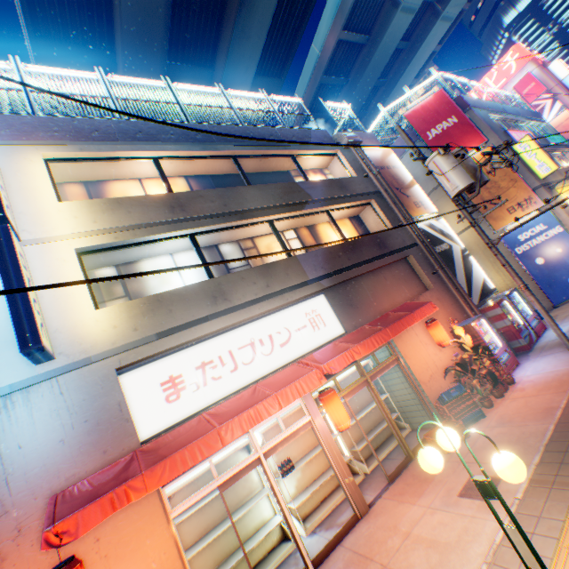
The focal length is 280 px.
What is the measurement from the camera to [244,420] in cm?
548

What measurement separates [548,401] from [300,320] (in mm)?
6564

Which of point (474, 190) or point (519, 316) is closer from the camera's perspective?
point (474, 190)

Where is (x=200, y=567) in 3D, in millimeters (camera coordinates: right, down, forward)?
(-1885, 6353, 6383)

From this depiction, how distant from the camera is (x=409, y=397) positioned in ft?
31.1

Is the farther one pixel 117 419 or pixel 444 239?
pixel 444 239

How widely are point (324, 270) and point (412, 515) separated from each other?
21.4ft

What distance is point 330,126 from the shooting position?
1225 inches

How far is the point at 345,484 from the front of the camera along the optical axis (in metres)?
6.80

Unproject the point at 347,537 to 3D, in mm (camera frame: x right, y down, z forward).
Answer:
(1371, 5532, 6223)

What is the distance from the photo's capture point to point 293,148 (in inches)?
475

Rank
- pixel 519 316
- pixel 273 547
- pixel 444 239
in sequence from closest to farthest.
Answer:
pixel 273 547 → pixel 519 316 → pixel 444 239

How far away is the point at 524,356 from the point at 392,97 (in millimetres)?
30319

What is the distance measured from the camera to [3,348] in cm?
526

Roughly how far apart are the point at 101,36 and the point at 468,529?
88.1 feet

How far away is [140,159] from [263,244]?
4673 millimetres

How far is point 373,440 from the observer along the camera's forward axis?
9.52m

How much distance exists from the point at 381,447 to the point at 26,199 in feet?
39.4

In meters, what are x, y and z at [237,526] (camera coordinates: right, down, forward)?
(-1.15, 5.95, 6.99)

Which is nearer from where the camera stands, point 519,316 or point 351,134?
point 519,316

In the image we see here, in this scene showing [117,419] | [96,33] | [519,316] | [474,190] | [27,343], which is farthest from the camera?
[96,33]

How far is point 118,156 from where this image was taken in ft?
27.6

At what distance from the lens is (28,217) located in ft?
21.2
